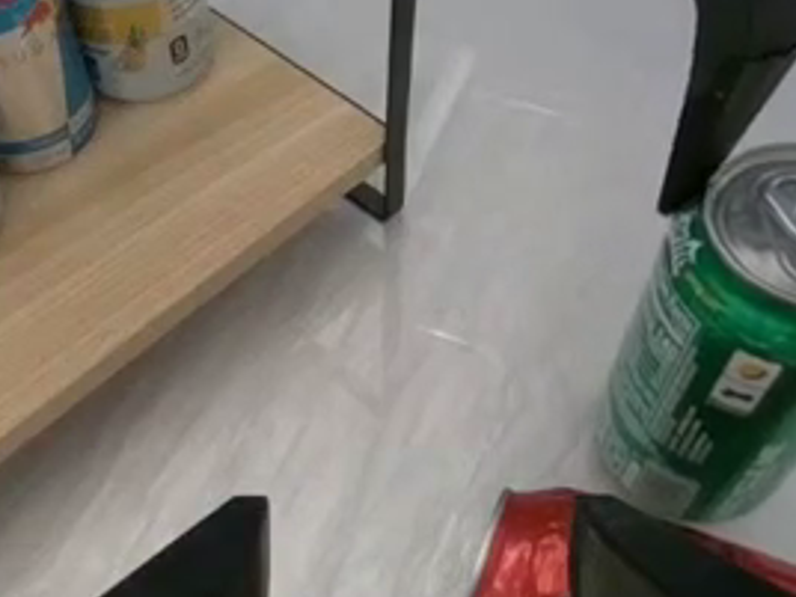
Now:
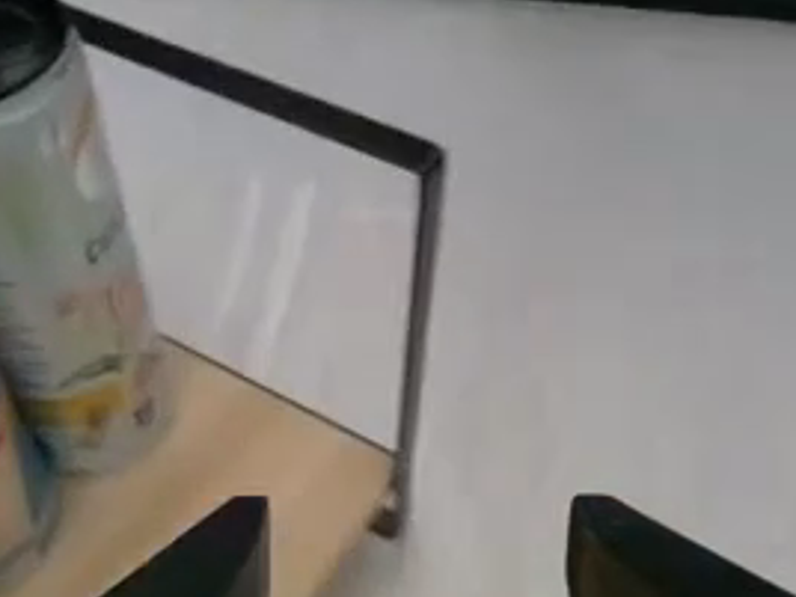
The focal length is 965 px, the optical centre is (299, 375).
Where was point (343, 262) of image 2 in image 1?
hidden
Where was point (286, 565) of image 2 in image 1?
[272, 194]
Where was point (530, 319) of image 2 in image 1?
[567, 73]
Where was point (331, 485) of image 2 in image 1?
[328, 143]
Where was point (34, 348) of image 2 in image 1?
out of view
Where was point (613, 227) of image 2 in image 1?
[674, 8]
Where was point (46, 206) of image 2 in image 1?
out of view
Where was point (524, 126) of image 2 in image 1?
out of view
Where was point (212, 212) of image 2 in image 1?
out of view
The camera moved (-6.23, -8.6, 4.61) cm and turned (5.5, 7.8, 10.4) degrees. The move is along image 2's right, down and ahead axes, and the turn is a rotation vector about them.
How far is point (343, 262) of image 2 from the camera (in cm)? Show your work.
Match in image 1: hidden, so can't triangulate
Depth by eye ≈ 44.8 cm
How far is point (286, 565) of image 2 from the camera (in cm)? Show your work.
Match in image 1: (272, 194)
Lens distortion: small
Without the rotation = (272, 194) rotated by (-5.5, -7.8, -10.4) degrees = (117, 306)
Shift in y = 306 - 565 = -259 px
Pixels from centre = 306 - 375 = -69 px
Depth = (focal length * move down - pixels from centre * move ahead) / shift = (965 * (-8.6) - (-69) * 4.61) / (-259) = (-8299 - (-318.09)) / (-259) = -7980.91 / (-259) = 30.8 cm
